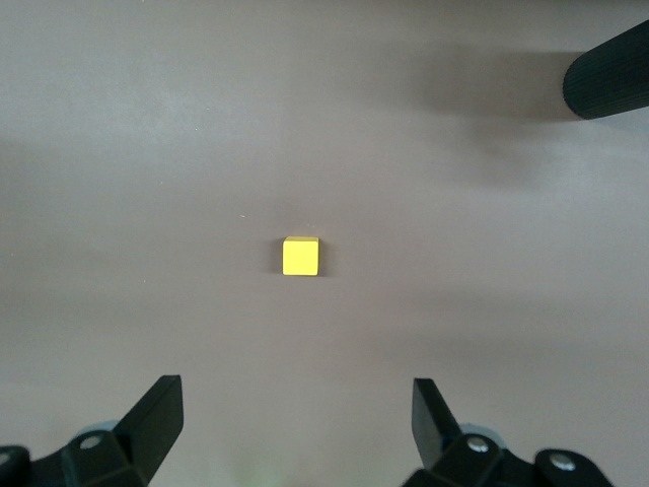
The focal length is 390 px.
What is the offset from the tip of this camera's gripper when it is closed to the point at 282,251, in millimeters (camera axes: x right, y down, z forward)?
(-58, -50, 446)

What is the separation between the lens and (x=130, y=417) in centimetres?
12.0

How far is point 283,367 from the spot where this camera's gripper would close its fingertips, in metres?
0.502

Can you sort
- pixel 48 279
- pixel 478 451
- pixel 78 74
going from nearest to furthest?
pixel 478 451 < pixel 78 74 < pixel 48 279

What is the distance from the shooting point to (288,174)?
1.938ft

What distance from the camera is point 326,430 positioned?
661mm

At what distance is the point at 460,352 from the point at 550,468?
0.579 meters

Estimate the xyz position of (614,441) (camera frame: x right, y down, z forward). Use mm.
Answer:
(488, 334, 661)

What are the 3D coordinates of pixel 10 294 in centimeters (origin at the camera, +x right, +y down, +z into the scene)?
(-50.7, 7.9, 62.2)

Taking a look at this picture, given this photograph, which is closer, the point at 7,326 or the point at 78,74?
the point at 78,74

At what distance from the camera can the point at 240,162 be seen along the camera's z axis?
23.16 inches

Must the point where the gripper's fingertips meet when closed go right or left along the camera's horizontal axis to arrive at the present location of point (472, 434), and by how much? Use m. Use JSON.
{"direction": "right", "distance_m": 0.051}

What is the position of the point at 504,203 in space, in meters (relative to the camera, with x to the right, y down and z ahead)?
(0.271, -0.064, 0.597)

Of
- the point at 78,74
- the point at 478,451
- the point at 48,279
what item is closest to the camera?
the point at 478,451

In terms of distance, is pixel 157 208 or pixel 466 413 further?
pixel 466 413

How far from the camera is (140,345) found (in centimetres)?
63.6

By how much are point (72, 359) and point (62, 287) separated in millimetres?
123

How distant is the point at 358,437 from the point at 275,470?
156mm

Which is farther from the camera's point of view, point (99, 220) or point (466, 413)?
point (466, 413)

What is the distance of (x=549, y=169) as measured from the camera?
1.932ft

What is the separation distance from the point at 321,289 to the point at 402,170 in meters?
0.220

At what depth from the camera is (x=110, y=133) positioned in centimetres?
58.1

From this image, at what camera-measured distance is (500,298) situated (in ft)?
2.039

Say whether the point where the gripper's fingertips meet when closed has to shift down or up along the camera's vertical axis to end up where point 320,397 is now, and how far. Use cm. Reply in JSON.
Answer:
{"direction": "down", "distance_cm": 19.3}

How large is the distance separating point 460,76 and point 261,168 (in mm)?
322

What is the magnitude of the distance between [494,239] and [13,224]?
0.747 meters

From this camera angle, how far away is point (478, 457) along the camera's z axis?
99mm
